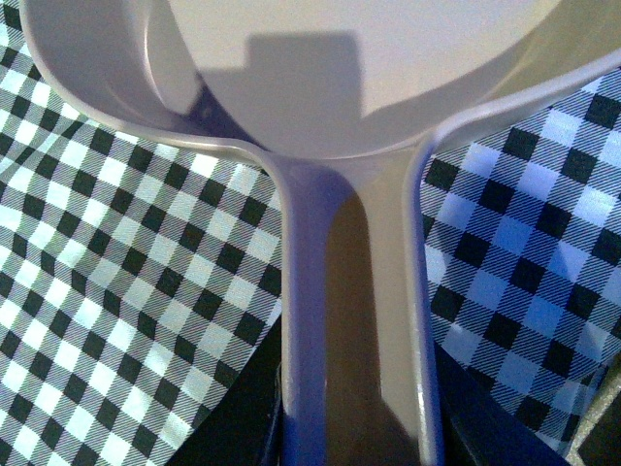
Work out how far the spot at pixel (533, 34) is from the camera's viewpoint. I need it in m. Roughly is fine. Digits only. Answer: 0.14
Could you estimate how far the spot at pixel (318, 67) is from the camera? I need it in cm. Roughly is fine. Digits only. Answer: 15
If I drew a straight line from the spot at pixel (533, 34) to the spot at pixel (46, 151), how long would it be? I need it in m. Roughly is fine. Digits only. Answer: 0.21
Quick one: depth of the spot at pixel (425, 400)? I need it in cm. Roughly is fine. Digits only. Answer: 7
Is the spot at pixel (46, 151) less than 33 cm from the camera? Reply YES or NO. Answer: YES.
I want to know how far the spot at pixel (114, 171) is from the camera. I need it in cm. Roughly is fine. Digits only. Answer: 17
